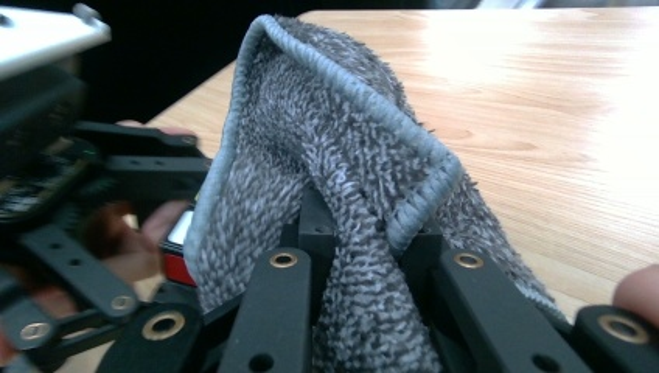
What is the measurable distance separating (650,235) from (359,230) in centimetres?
21.5

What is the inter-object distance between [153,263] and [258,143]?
11.8cm

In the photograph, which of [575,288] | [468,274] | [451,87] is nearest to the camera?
[468,274]

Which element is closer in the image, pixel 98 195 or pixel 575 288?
pixel 98 195

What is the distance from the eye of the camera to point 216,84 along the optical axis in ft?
1.727

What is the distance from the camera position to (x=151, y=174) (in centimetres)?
15.1

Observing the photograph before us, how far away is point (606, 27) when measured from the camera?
1.137 ft

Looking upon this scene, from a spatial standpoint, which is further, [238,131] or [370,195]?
[238,131]

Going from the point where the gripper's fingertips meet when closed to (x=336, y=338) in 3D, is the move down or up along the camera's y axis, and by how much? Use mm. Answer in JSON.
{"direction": "down", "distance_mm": 26}

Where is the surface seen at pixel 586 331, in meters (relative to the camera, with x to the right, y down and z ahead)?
(0.042, 0.024, 0.055)

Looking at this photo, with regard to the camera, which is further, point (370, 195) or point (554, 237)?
point (554, 237)

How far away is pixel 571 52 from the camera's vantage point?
0.334 m

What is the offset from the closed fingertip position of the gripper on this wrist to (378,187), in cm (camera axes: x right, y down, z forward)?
(0.3, -0.6, -3.2)

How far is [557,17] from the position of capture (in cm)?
38.5

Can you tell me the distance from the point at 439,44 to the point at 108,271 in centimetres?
42.3

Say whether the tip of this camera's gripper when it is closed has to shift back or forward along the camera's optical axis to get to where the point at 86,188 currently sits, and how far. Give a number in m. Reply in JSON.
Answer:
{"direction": "forward", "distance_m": 0.023}

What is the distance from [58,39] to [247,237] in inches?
3.35

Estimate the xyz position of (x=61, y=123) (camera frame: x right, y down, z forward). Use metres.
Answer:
(-0.098, -0.023, 0.123)

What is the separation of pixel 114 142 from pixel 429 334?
158 mm

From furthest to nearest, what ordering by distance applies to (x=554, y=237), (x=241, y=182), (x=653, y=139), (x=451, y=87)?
(x=451, y=87) → (x=653, y=139) → (x=554, y=237) → (x=241, y=182)

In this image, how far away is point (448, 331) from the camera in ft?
0.217

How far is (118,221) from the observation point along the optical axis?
182 mm

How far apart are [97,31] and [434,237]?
12.6cm

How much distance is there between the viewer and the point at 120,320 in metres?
0.108

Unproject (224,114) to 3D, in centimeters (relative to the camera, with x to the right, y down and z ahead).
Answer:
(-13.8, -9.5, 44.6)

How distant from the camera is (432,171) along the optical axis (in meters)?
0.078

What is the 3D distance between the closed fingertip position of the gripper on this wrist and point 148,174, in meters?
0.098
